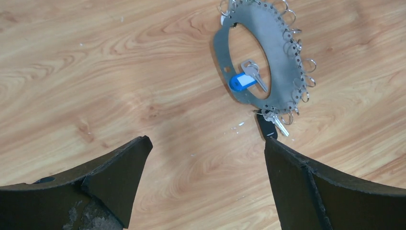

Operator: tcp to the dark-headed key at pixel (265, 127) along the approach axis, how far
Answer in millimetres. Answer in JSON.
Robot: {"value_mm": 90}
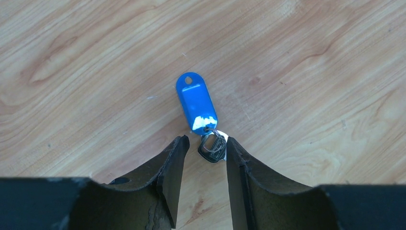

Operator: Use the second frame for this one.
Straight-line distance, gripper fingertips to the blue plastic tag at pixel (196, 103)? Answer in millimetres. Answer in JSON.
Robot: {"value_mm": 29}
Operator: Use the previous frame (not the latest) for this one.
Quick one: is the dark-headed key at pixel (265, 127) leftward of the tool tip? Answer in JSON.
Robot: {"value": false}
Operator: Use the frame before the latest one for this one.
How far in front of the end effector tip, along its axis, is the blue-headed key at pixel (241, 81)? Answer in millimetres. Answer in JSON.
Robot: {"value_mm": 134}
